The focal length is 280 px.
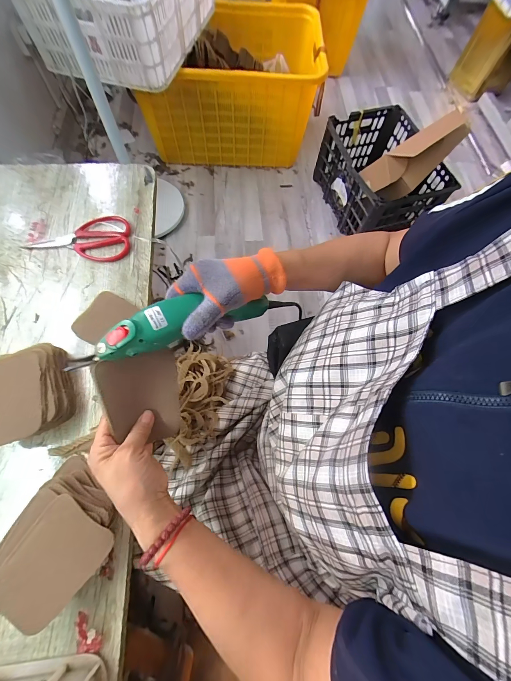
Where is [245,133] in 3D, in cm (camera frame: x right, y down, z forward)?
(-4.4, -91.1, 125.2)

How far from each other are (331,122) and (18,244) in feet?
3.807

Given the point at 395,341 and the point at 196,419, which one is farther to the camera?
the point at 196,419

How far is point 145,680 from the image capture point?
58.5 cm

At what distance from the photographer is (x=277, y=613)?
26.0 centimetres

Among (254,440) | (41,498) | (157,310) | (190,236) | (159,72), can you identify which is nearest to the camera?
(157,310)

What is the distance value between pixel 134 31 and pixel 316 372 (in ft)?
3.877

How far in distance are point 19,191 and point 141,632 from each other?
3.497 ft

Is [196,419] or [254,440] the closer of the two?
[196,419]

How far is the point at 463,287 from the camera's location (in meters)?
0.212

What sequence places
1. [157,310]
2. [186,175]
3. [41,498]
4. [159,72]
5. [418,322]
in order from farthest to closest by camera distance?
1. [186,175]
2. [159,72]
3. [41,498]
4. [157,310]
5. [418,322]

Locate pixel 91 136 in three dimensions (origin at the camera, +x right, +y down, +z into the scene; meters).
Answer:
(-0.814, -1.013, 1.412)

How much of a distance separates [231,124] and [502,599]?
1.577 meters

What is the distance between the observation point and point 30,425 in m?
0.377

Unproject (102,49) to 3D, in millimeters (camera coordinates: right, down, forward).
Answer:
(-482, -916, 896)

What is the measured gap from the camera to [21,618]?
29.3 cm

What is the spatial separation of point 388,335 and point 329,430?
0.094 meters

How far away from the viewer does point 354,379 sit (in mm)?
258

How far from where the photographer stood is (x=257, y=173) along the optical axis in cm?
141.5

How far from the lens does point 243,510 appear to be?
0.410 m

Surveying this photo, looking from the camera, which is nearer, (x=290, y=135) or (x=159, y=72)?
(x=159, y=72)

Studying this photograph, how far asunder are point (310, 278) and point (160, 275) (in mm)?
938

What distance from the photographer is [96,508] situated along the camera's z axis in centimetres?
34.6
